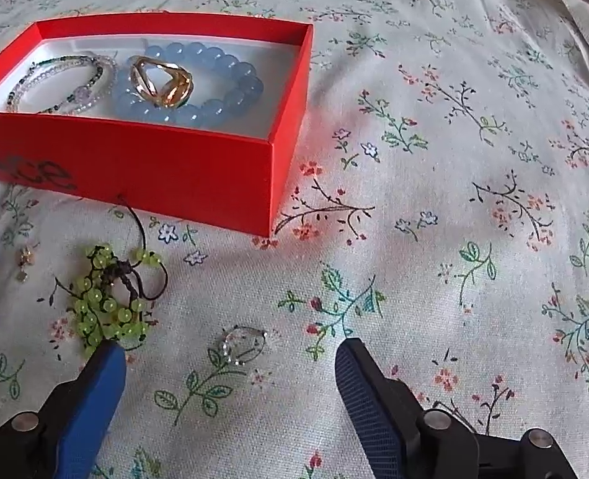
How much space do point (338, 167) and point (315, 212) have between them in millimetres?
27

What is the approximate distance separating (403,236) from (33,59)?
0.772ft

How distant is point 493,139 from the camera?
214 mm

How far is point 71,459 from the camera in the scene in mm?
61

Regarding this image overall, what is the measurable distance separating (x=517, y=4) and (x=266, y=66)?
0.39 metres

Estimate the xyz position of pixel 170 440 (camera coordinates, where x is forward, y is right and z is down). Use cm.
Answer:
(11.6, -4.1, 7.1)

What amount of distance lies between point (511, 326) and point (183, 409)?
144 mm

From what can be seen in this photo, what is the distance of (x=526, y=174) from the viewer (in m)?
0.20

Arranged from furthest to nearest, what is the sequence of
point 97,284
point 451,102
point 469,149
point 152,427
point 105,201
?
point 451,102 > point 469,149 > point 105,201 > point 97,284 > point 152,427

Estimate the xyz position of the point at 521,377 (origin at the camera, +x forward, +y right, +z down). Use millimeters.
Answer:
(139, 102, 58)

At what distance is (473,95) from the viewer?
0.23 m

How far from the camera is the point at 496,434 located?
12.6 cm

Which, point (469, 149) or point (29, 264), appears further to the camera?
point (469, 149)

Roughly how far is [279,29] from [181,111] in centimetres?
7.0

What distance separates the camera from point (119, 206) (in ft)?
0.56

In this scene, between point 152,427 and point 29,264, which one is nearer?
point 152,427

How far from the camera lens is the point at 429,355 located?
14.7 centimetres

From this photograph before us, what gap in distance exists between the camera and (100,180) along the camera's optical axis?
6.07 inches

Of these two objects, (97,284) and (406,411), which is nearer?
(406,411)

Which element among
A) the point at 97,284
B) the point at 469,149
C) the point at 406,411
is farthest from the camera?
the point at 469,149

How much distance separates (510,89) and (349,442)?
26.3 cm

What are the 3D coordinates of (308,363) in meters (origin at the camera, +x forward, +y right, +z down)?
(0.142, 0.006, 0.048)

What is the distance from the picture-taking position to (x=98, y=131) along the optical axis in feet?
0.41
